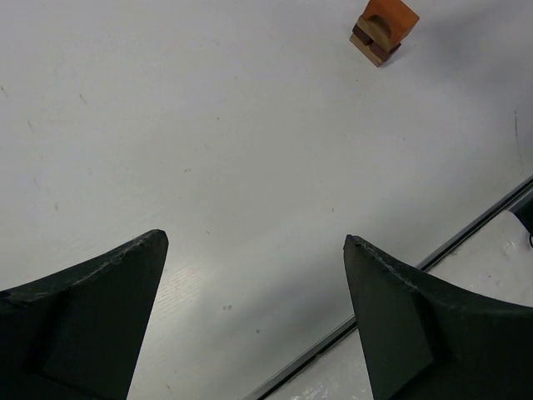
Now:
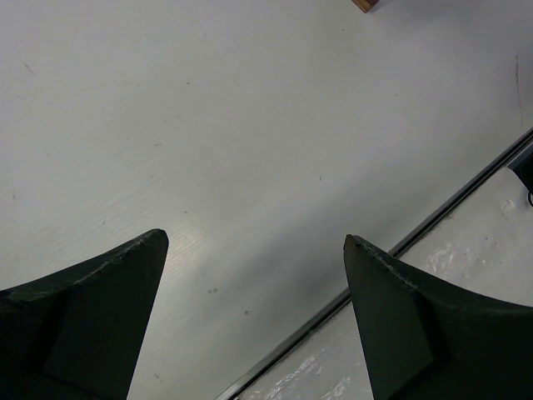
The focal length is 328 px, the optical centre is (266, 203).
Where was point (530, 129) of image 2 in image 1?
[529, 177]
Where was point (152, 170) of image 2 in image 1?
[180, 192]
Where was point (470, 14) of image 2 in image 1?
[472, 73]
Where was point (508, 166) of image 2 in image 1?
[509, 209]
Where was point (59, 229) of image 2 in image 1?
[92, 240]
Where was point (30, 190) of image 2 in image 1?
[70, 203]
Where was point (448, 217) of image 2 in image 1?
[452, 253]
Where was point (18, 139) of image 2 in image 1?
[66, 158]
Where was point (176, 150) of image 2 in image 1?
[203, 176]
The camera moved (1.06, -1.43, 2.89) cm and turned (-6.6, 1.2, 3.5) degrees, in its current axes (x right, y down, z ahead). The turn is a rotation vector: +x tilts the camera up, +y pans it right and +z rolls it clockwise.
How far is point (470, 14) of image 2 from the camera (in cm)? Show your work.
In image 1: (472, 73)
Lens distortion: small
Without the rotation = (472, 73) rotated by (6.6, -1.2, -3.5) degrees = (464, 16)
Parallax in x = 464 - 470 = -6 px, too small to triangulate
Depth by eye ≈ 43.3 cm
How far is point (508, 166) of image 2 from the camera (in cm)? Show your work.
In image 1: (509, 209)
Lens distortion: small
Without the rotation = (509, 209) rotated by (6.6, -1.2, -3.5) degrees = (499, 157)
Parallax in x = 499 - 508 = -9 px, too small to triangulate
Depth by eye ≈ 39.5 cm
